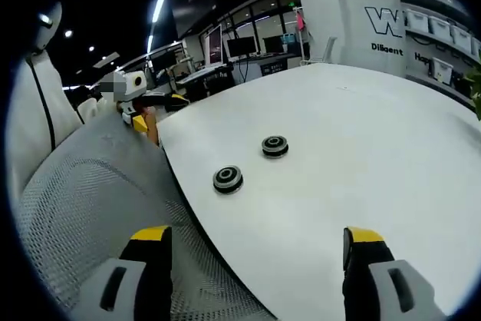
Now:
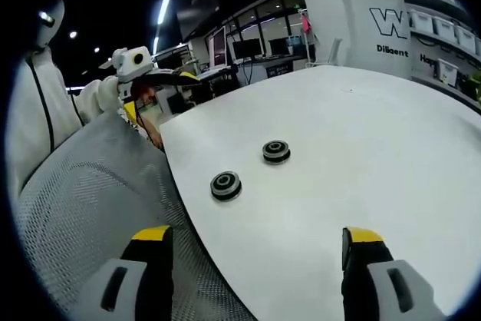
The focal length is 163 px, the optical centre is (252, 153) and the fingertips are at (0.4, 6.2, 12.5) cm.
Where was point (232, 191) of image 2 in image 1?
[234, 184]
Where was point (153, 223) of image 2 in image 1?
[154, 219]
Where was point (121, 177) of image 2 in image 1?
[123, 173]
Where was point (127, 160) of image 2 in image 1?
[128, 157]
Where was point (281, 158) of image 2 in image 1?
[279, 152]
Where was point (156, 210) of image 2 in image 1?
[158, 205]
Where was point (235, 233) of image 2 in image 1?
[238, 224]
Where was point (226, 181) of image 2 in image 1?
[228, 175]
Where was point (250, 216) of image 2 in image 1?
[252, 208]
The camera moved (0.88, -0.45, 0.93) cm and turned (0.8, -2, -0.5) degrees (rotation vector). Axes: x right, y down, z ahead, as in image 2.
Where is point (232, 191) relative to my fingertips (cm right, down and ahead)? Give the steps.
Same point in image 1: (234, 184)
Lens distortion: small
Corrected for the turn = (234, 184) rotated by (-0.8, 2, 0.5) degrees = (239, 186)
Parallax in x = 239 − 232 = 7 px, too small to triangulate
Depth ≈ 20.5 cm
Right of the camera = (x − centre x) × depth ÷ focal length = (232 − 252) × 20.5 ÷ 163 = -2.5 cm
Down from the camera = (y − centre y) × depth ÷ focal length = (191 − 153) × 20.5 ÷ 163 = 4.8 cm
From the fingertips = (right, down, depth) − fingertips = (-2.5, 4.8, 20.5) − (0.4, 6.2, 12.5) = (-2.9, -1.4, 8.0) cm
Between the fingers? no
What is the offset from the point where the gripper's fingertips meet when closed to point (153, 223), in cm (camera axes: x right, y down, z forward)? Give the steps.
Same point in image 1: (154, 219)
Lens distortion: too large to triangulate
Depth ≈ 16.7 cm
Right of the camera ≈ -12.9 cm
Down from the camera ≈ 9.0 cm
From the fingertips = (right, down, depth) − fingertips = (-12.9, 9.0, 16.7) − (0.4, 6.2, 12.5) = (-13.3, 2.8, 4.2) cm
Between the fingers? no
